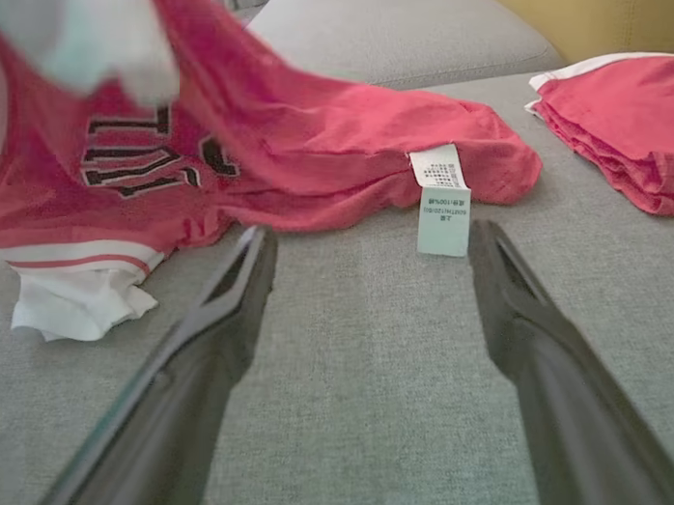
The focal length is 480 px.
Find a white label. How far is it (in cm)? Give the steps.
Position in the image: (435, 163)
Edges: (438, 148), (447, 254)
Apparent size = sqrt((447 - 438)^2 + (254 - 148)^2) = 106 px
Actual size ≈ 5.7 cm
Depth = focal length * actual size / apparent size = 480 * 5.7 / 106 = 25.8 cm
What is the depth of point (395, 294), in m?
0.23
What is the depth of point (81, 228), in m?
0.25
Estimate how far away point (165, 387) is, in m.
0.07
